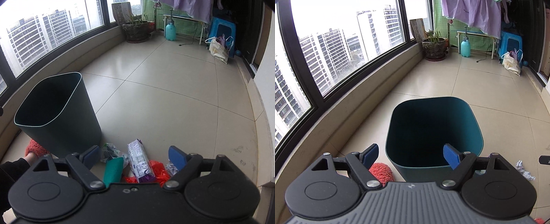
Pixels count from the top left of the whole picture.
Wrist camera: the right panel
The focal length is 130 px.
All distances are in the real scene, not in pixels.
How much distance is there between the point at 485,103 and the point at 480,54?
111.7 cm

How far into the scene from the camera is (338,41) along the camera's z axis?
58.6cm

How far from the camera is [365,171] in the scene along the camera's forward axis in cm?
7.0

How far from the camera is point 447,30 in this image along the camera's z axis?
56.43 inches

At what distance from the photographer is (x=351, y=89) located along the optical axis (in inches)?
27.12

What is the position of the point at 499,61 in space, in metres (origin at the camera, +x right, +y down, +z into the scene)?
(1.101, -0.670, 1.220)

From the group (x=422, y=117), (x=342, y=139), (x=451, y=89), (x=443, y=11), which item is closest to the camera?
(x=422, y=117)

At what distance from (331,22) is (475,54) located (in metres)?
1.701

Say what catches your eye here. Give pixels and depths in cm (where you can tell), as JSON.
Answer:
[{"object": "teal spray bottle", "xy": [466, 46], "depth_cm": 131.5}, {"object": "white bag", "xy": [511, 63], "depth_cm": 97.9}, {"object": "dark teal trash bin", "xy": [472, 120]}, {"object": "curved window wall", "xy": [343, 107]}, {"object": "red fuzzy slipper", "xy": [381, 172], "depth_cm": 43.2}, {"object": "blue stool", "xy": [510, 43], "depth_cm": 101.0}]

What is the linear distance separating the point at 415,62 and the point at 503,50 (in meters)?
1.121

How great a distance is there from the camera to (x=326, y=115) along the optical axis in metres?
0.538

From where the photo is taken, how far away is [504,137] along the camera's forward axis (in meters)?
0.550

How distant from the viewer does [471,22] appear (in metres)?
1.054

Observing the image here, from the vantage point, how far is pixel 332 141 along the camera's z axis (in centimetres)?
58.9

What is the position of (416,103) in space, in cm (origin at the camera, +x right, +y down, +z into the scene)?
(1.7, -3.6, 38.6)

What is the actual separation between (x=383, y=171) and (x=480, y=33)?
5.536 ft

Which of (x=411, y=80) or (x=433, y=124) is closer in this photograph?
(x=433, y=124)

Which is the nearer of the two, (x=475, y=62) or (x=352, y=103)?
(x=352, y=103)
